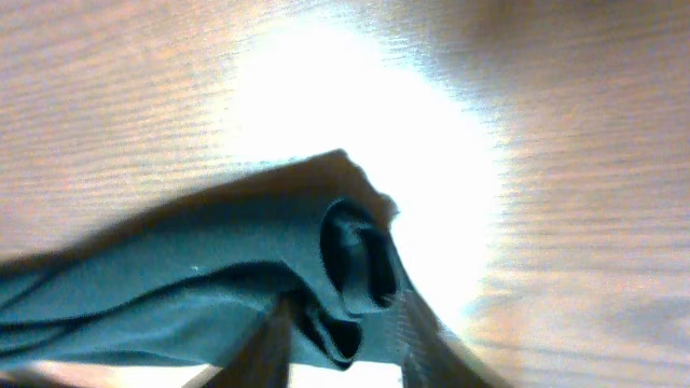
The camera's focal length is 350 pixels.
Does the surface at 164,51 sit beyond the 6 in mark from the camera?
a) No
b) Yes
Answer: a) No
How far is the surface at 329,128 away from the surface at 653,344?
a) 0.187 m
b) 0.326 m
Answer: a) 0.187 m
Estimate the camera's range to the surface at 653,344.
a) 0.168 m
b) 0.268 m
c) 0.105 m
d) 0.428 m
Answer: a) 0.168 m
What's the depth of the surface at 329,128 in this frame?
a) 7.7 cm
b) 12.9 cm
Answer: b) 12.9 cm
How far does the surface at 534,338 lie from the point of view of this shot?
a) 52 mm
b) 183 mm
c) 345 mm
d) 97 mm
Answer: b) 183 mm
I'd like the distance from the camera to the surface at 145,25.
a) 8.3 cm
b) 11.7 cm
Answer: b) 11.7 cm
